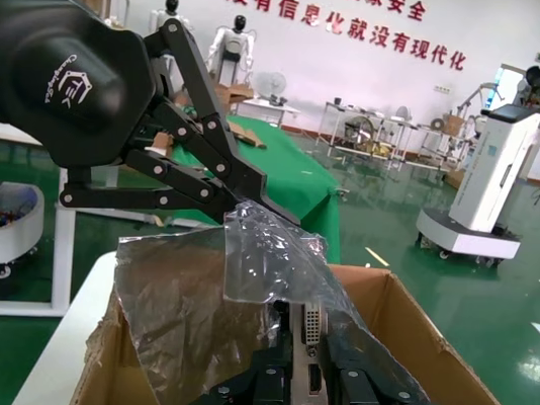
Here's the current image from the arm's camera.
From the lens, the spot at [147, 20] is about 5.595 m away.
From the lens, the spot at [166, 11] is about 5.003 m away.
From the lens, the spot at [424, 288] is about 2.516 m away.
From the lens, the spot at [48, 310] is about 1.505 m away.
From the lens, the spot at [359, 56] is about 6.053 m away.
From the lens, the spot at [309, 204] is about 1.432 m away.
